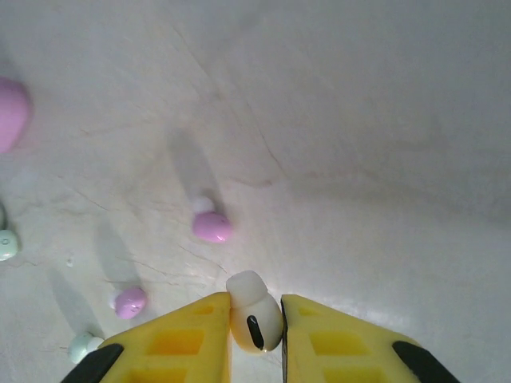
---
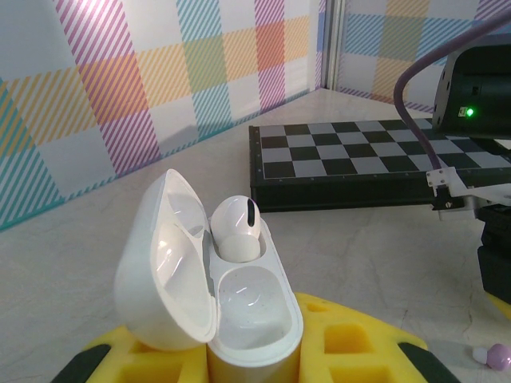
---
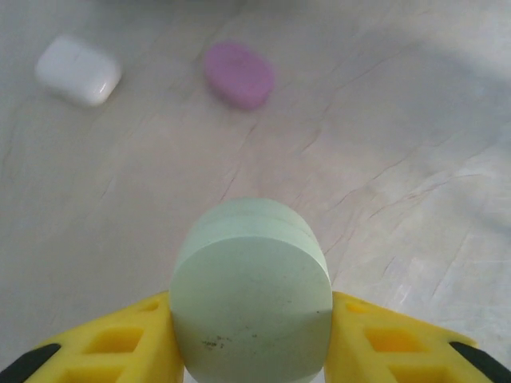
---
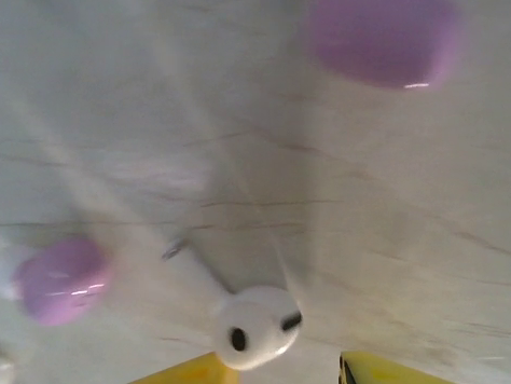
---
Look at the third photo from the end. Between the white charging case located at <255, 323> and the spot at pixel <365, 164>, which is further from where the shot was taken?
spot at pixel <365, 164>
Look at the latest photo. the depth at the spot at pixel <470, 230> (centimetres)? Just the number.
7.7
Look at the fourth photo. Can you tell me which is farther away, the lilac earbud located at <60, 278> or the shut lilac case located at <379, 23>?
lilac earbud
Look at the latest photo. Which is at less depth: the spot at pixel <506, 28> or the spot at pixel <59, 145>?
spot at pixel <506, 28>
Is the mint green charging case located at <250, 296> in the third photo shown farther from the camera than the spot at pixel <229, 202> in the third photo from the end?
No
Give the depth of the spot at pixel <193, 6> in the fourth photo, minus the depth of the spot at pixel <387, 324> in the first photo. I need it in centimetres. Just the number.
-8.0
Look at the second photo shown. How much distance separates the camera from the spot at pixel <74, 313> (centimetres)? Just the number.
30.1
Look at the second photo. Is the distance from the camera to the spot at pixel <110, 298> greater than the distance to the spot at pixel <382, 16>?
No
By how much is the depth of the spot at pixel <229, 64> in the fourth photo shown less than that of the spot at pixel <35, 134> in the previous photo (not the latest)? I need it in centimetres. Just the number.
16.8
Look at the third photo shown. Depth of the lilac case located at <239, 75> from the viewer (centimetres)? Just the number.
24.4
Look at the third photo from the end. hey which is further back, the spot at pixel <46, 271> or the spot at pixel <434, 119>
spot at pixel <46, 271>
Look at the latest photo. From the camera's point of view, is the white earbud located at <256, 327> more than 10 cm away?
No
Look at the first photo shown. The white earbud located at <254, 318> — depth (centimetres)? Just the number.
8.3
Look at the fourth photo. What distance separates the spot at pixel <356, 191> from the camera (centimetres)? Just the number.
7.9
